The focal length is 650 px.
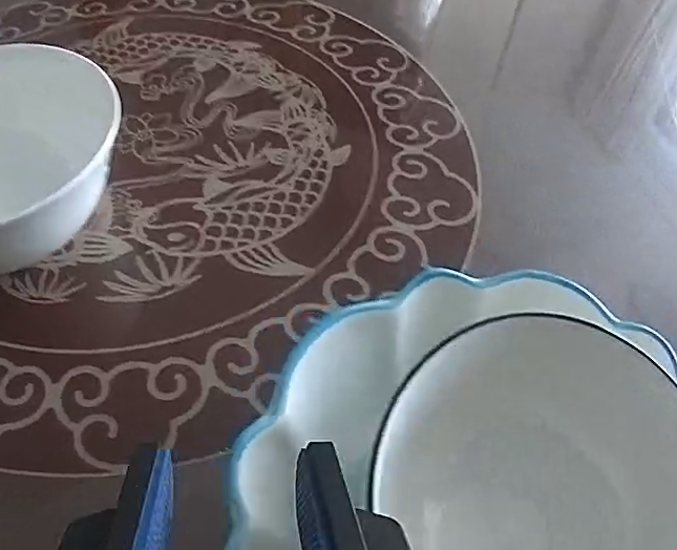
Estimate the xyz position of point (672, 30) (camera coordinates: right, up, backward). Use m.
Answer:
(0.303, 0.213, -0.490)

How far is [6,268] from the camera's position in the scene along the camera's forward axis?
8.69 inches

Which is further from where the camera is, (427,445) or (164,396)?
(164,396)

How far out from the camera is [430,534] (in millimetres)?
163

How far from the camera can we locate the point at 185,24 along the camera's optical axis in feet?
1.199

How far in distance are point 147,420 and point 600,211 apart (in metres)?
0.248

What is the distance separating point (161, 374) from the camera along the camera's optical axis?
0.230m

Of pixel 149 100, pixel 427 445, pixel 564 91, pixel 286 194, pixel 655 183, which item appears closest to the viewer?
pixel 427 445

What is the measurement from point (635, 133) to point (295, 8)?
23.2 centimetres

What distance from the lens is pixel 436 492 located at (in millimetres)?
166

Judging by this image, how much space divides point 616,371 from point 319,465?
11.1 cm

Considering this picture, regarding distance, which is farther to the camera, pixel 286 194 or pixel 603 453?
pixel 286 194

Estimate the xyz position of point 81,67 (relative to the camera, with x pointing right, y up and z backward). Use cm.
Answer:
(-10.5, 8.8, -24.6)

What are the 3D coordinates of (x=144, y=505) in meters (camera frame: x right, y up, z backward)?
(-0.029, -0.035, -0.091)

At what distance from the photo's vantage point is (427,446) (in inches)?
6.52

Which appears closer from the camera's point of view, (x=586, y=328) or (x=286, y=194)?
(x=586, y=328)

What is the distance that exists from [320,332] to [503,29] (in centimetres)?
32.4

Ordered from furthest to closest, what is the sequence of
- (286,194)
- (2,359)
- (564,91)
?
(564,91) → (286,194) → (2,359)

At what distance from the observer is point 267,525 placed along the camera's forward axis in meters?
0.157

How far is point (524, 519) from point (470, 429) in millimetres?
31

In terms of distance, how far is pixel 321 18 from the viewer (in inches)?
15.37

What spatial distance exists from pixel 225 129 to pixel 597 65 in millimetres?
275

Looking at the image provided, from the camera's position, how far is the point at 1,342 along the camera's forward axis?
22.4 cm
